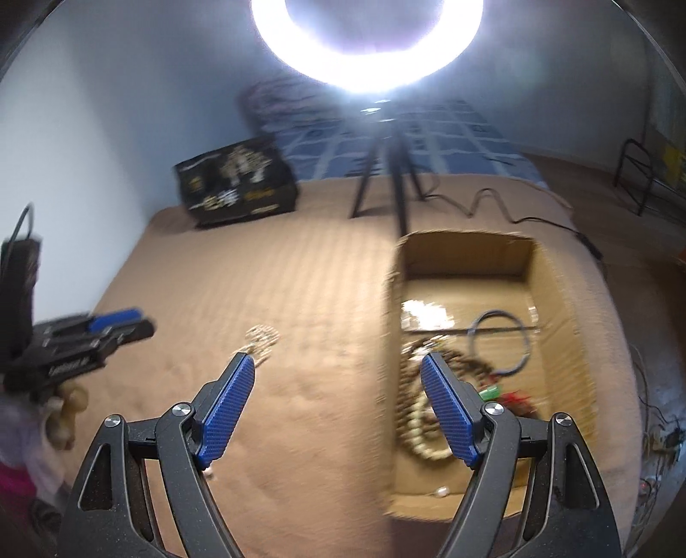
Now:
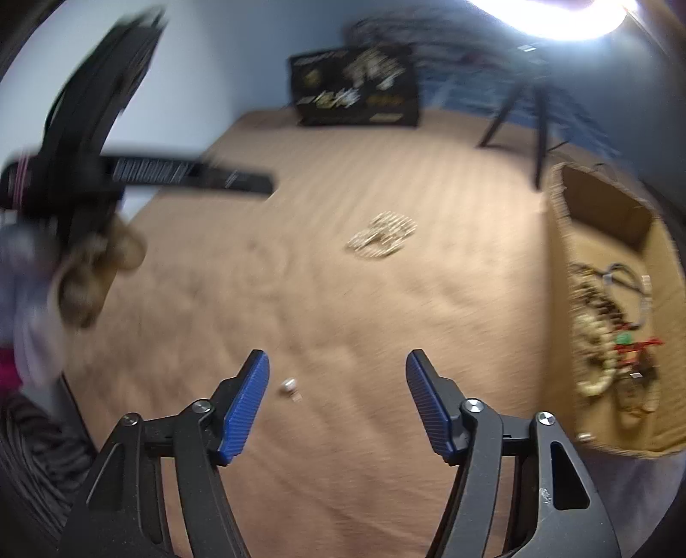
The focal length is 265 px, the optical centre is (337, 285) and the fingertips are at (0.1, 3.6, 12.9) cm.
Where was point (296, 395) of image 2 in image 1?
[214, 477]
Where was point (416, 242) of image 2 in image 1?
[280, 348]
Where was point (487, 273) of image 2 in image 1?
[339, 365]
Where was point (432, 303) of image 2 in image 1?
[292, 402]
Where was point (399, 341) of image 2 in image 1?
[271, 434]
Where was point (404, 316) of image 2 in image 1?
[272, 415]
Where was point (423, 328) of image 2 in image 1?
[287, 422]
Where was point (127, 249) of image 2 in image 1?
[77, 396]
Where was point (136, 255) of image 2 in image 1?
[83, 398]
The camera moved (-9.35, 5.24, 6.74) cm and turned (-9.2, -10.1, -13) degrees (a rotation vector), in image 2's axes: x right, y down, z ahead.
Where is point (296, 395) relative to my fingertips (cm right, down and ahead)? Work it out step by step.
In image 1: (214, 477)
Lens distortion: too large to triangulate
Estimated depth: about 17.3 cm
Right of the camera: about -2.9 cm
Down from the camera: about 7.7 cm
From the fingertips = (right, down, depth) - fingertips = (-2.9, 7.7, 17.3) - (0.1, 3.6, 12.9) = (-3.0, 4.1, 4.4) cm
Would the fingertips close on that exact spot? no
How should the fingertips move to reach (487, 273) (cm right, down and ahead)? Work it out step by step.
In image 1: (339, 365)
Lens distortion: too large to triangulate
Estimated depth: about 19.7 cm
Right of the camera: about 12.6 cm
Down from the camera: about -1.0 cm
From the fingertips = (right, down, depth) - fingertips = (12.6, -1.0, 19.7) - (0.1, 3.6, 12.9) = (12.5, -4.6, 6.8) cm
Would the fingertips close on that exact spot? no
